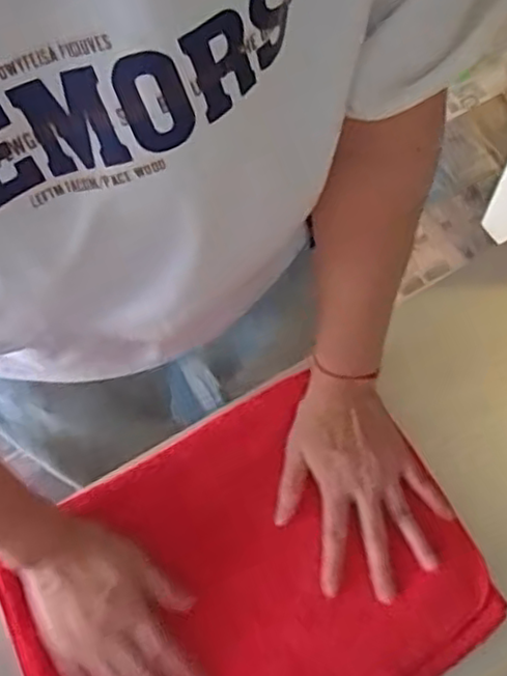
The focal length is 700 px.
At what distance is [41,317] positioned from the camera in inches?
13.84

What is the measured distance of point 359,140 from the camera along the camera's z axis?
15.76 inches

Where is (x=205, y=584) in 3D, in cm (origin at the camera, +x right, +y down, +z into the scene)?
(-4.0, 20.8, 59.7)

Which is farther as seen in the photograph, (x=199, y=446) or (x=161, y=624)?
(x=199, y=446)

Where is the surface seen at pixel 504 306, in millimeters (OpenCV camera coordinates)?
(254, -32, 701)

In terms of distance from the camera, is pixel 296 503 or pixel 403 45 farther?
pixel 296 503

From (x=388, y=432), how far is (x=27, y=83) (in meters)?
0.473

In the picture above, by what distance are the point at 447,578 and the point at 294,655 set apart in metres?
0.141

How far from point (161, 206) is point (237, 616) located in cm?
41.8

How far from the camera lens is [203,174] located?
10.91 inches

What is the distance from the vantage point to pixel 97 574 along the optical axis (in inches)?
22.40

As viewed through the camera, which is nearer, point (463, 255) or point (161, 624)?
point (161, 624)

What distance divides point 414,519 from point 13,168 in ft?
1.525

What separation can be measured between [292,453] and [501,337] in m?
0.250

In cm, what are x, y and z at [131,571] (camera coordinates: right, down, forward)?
(-9.9, 19.0, 57.7)

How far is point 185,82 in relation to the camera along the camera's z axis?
0.768 feet

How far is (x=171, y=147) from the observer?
0.818 ft

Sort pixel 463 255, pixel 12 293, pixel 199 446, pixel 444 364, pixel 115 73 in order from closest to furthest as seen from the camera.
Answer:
1. pixel 115 73
2. pixel 12 293
3. pixel 199 446
4. pixel 444 364
5. pixel 463 255

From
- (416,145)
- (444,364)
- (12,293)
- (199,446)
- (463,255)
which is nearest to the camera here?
(12,293)

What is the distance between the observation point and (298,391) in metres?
0.624

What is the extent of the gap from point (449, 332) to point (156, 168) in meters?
0.513

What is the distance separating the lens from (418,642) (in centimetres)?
57.1

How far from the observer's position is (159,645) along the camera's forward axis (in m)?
0.563
